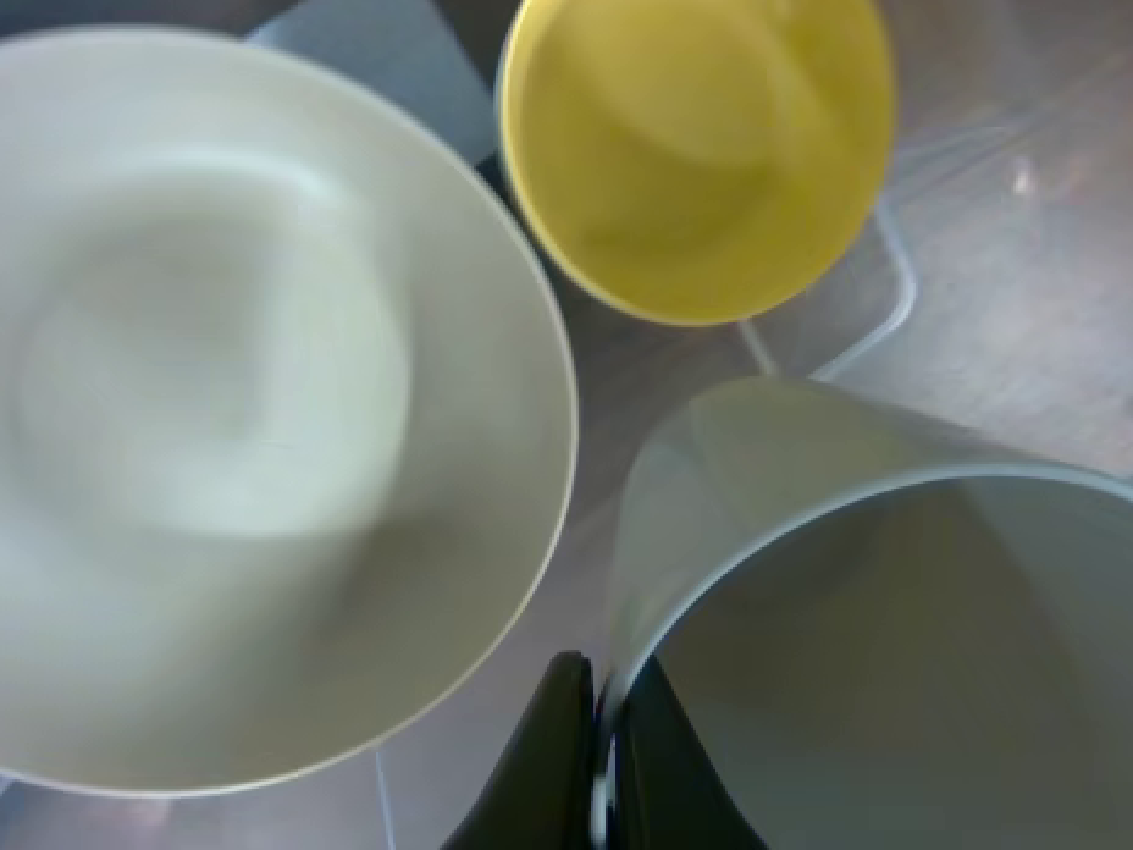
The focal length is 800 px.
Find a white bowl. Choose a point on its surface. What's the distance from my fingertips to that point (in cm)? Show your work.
Where the fingertips would meet: pixel (606, 693), depth ~ 9.5 cm
White bowl: pixel (206, 406), depth ~ 25.0 cm
Forward = object depth - fingertip depth = 25.0 - 9.5 = 15.5 cm
Right of the fingertips ~ -12.8 cm
Down from the fingertips ~ -3.6 cm
Distance = sqrt(forward**2 + right**2 + down**2) = sqrt(15.5**2 + (-12.8)**2 + (-3.6)**2) = 20.4 cm
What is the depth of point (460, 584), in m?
0.26
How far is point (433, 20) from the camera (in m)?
0.26
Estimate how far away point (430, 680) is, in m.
0.24
